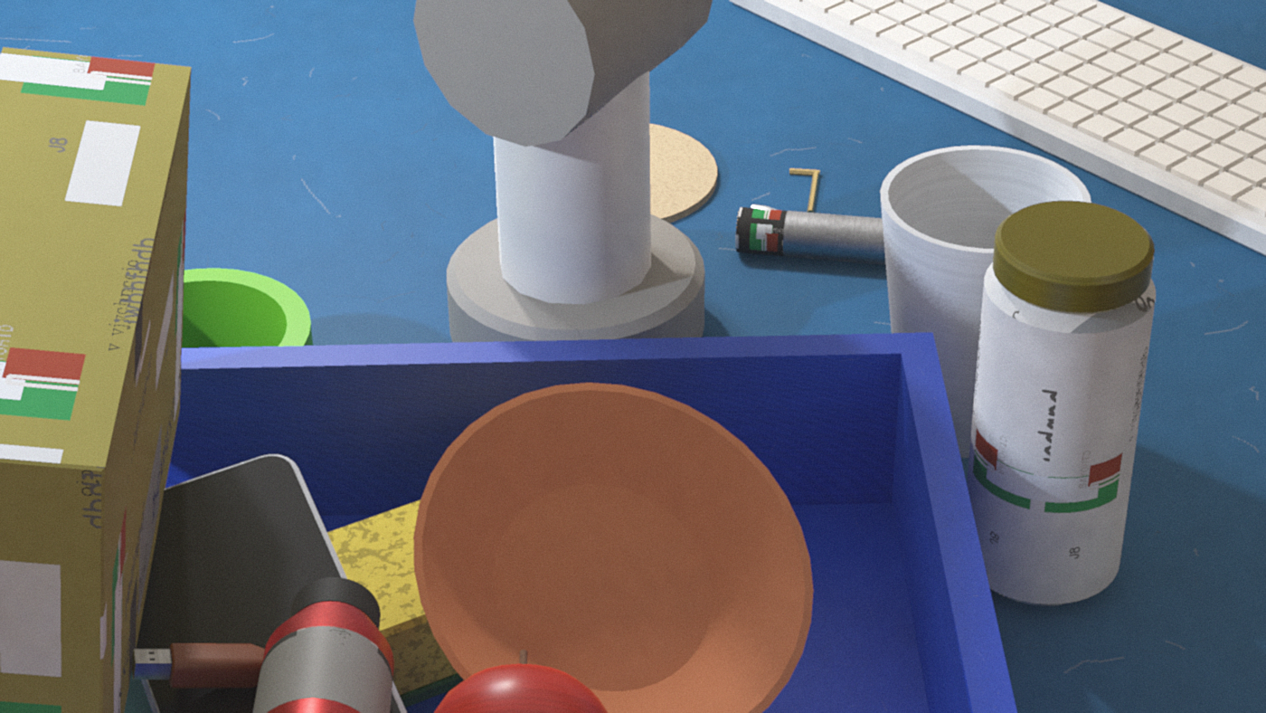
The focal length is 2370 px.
[request] Give me the depth of the jar @ (1059, 398).
[reply] Around 83.1 centimeters.
[request] How distant is the plate @ (615, 552) from the battery @ (810, 235)?
[reply] Around 29.2 centimeters.
[request] Work out which of the plate @ (615, 552) and the battery @ (810, 235) is closer to the camera.
[reply] The plate.
[request] Depth estimate for the spot at (1261, 14), please.
[reply] Around 129.5 centimeters.
